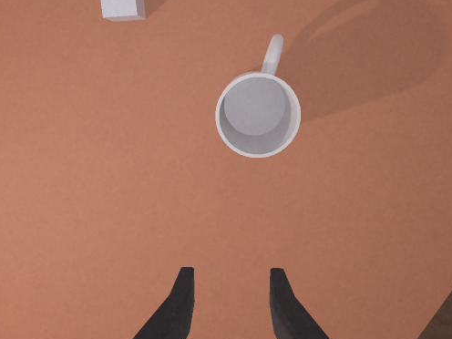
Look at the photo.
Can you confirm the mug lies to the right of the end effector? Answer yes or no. yes
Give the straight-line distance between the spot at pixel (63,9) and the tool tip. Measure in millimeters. about 359 millimetres
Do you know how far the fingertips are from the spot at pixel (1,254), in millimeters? about 418 millimetres
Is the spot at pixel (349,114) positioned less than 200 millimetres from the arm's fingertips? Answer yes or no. no
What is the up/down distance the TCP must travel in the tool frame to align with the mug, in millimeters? 52 millimetres up
